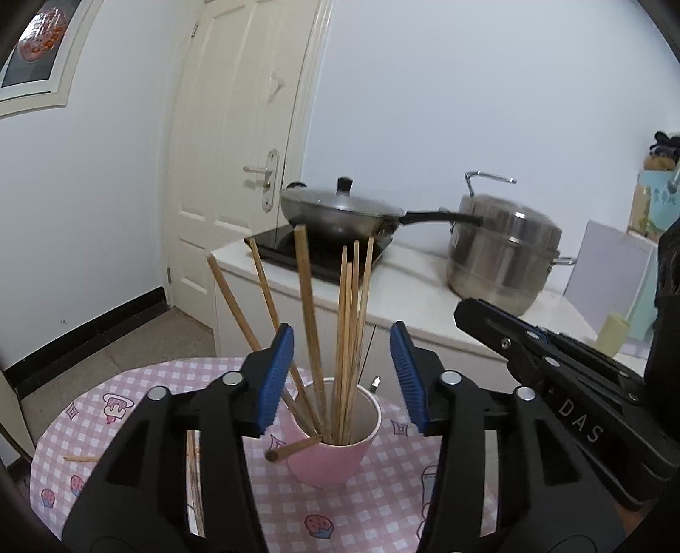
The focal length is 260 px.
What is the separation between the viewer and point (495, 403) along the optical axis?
6.5 cm

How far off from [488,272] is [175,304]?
1.754m

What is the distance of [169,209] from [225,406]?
5.177ft

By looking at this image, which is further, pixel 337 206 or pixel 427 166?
pixel 427 166

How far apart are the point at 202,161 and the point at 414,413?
4.422 feet

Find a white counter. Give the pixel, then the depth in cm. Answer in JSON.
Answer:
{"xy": [417, 281], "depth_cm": 61.2}

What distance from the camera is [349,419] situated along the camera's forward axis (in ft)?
0.724

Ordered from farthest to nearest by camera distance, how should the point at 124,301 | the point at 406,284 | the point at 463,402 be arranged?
the point at 124,301 > the point at 406,284 > the point at 463,402

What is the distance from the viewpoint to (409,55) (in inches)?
26.68

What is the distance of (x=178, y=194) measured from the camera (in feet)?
3.965

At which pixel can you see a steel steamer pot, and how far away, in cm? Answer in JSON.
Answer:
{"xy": [502, 255], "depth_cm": 47.0}

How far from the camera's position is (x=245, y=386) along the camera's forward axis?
0.076 metres

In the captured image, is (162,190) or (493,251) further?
(162,190)

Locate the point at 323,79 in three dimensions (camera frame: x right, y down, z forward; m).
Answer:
(-0.068, -0.676, 0.803)

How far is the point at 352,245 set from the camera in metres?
0.593

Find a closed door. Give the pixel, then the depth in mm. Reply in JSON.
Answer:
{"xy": [238, 170], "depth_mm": 1031}

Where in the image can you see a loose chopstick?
[81, 458]

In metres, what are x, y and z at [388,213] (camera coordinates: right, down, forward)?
(0.102, -0.109, 0.568)

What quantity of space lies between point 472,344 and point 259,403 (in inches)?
16.46

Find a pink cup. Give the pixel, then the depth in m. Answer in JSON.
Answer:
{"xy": [336, 455], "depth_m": 0.168}

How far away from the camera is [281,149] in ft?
3.059

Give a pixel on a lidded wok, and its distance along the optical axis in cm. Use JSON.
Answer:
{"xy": [340, 213], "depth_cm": 52.9}

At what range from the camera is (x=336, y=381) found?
0.230 m
